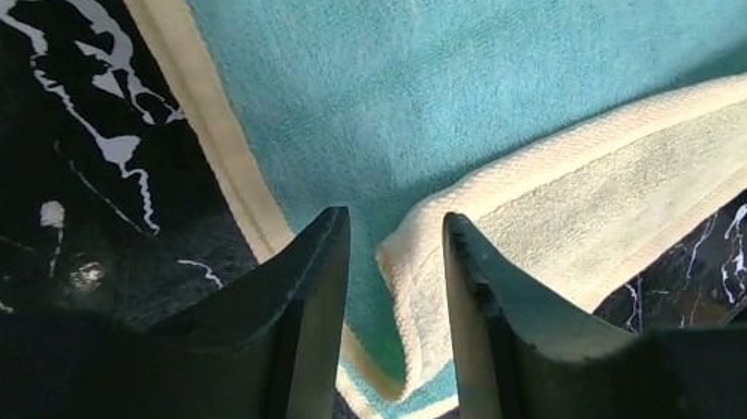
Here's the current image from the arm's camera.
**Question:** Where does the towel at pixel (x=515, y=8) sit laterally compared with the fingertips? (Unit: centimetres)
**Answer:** right 3.3

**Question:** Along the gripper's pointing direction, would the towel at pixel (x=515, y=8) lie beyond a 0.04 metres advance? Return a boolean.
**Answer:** true

